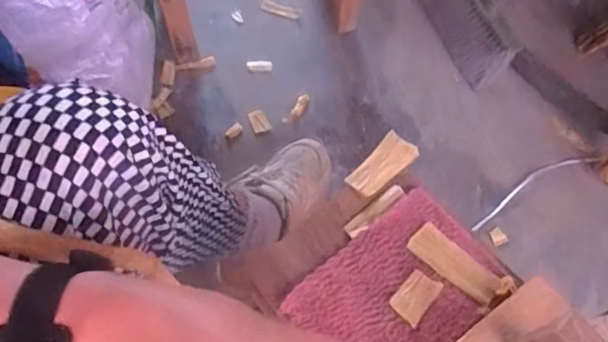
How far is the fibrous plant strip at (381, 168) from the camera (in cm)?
46.0
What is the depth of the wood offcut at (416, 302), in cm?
40.0
